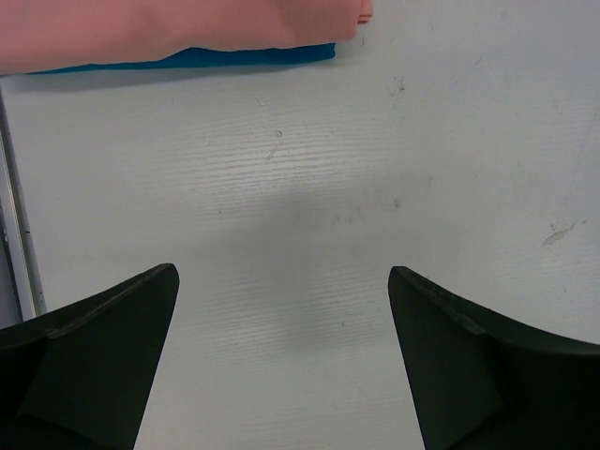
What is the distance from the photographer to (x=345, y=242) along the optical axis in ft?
0.917

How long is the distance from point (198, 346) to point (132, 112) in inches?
7.17

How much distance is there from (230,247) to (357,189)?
0.346ft

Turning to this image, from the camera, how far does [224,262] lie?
27.8 centimetres

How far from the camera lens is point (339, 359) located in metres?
0.289

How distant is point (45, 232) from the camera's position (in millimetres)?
272

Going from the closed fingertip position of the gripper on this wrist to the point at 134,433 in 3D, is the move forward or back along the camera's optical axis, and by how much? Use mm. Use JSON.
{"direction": "back", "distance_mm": 36}

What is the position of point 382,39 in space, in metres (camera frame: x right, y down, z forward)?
(0.064, -0.140, 0.266)

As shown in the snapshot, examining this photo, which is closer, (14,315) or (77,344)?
(77,344)

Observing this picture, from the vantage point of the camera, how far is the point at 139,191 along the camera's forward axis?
27.1cm

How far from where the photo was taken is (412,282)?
0.122 m

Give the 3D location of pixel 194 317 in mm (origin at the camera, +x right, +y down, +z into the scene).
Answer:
(-78, 67, 282)

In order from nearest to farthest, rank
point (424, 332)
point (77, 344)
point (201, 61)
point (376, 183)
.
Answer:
point (77, 344) < point (424, 332) < point (201, 61) < point (376, 183)

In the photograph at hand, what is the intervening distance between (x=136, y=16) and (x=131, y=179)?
0.369 ft

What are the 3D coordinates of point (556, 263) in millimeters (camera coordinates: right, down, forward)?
(206, 26, 287)

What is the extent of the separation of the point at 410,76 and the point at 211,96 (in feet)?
0.482

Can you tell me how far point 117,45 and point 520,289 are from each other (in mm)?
329

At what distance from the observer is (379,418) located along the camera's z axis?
0.968 feet

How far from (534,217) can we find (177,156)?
0.277m

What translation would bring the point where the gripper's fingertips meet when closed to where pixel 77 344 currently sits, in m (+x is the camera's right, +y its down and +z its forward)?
(-0.045, 0.009, -0.067)

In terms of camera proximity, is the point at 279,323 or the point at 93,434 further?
the point at 279,323

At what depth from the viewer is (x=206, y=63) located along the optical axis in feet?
0.827

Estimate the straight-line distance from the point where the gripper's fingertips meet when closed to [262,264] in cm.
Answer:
13.2

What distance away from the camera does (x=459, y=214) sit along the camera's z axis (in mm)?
280

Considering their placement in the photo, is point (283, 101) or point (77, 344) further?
point (283, 101)

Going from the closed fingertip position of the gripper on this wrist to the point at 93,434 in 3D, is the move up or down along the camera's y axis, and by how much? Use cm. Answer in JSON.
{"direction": "down", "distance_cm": 3.3}

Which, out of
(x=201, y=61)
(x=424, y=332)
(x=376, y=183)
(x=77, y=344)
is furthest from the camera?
(x=376, y=183)
